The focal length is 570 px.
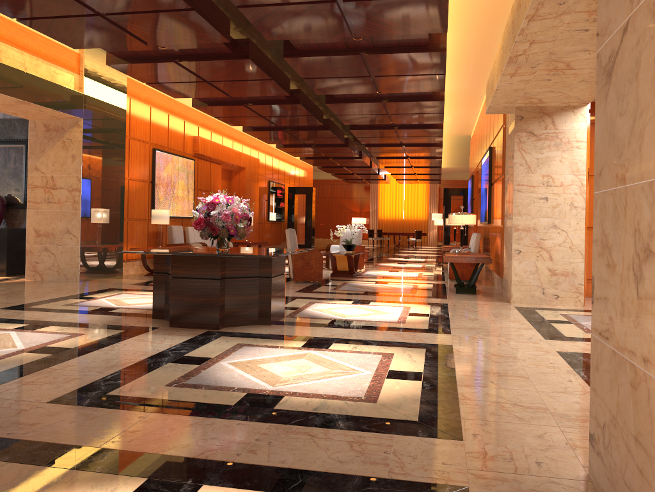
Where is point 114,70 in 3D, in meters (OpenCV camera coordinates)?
(-3.91, -2.79, 10.39)

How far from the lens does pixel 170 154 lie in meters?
12.6

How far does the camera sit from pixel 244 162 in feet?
56.2

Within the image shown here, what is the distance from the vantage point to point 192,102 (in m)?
11.0

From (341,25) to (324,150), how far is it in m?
10.7

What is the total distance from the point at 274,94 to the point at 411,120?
3408 millimetres

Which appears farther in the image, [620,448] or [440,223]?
[440,223]

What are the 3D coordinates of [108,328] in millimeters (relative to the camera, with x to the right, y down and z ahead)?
(-2112, 1011, 5464)

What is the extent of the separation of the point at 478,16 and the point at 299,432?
7.36 meters

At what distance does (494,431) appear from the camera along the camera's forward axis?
2.89 m

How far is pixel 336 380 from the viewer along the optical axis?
12.5 ft

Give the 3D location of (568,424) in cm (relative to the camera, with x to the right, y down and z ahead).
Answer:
(129, 107, 302)

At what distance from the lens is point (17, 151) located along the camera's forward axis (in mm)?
10928

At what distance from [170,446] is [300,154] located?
1572 cm

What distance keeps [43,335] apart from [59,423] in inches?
97.7

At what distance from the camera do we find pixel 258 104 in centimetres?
1075

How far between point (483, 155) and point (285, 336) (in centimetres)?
903

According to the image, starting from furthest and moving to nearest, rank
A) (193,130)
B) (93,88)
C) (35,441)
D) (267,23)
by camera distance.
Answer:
(193,130)
(93,88)
(267,23)
(35,441)

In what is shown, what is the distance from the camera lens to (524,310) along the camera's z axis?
725cm

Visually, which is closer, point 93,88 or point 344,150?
point 93,88

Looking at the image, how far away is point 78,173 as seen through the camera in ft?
31.3

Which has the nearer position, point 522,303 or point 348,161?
point 522,303

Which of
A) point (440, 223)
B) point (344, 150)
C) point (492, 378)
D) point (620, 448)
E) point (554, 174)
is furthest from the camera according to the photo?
point (440, 223)
